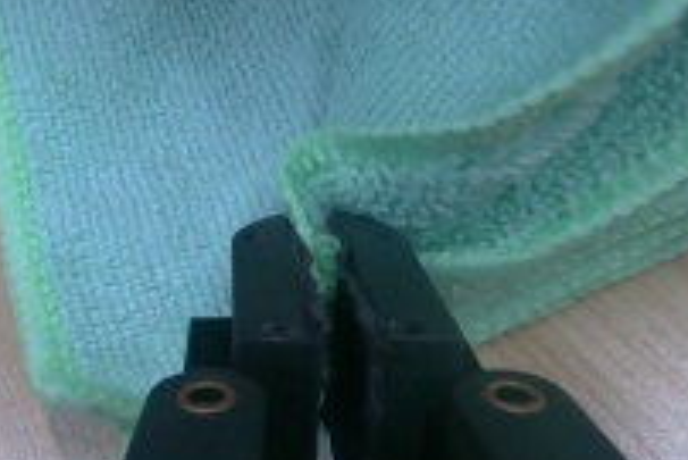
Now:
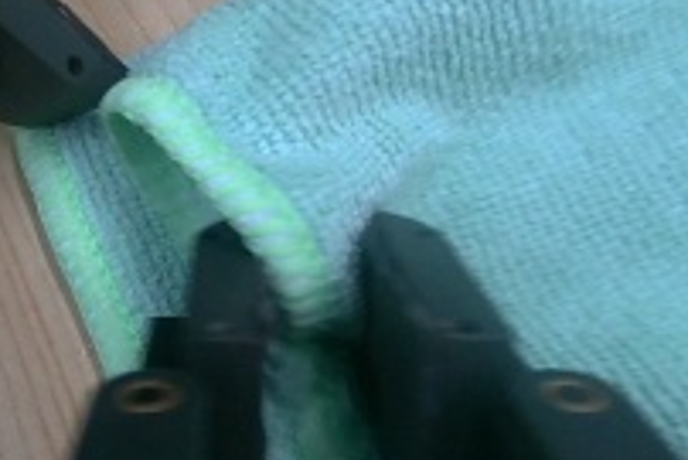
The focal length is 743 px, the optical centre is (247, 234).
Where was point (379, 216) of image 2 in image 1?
moved
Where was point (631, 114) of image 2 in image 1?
out of view
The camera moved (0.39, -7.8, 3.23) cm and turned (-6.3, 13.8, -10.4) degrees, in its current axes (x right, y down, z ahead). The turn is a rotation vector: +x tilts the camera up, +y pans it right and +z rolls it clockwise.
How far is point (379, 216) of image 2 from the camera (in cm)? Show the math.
Match in image 1: it moved, so can't triangulate
Depth ≈ 9.4 cm
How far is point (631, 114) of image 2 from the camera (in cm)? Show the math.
Match in image 1: out of view, so can't triangulate
Depth ≈ 11.2 cm
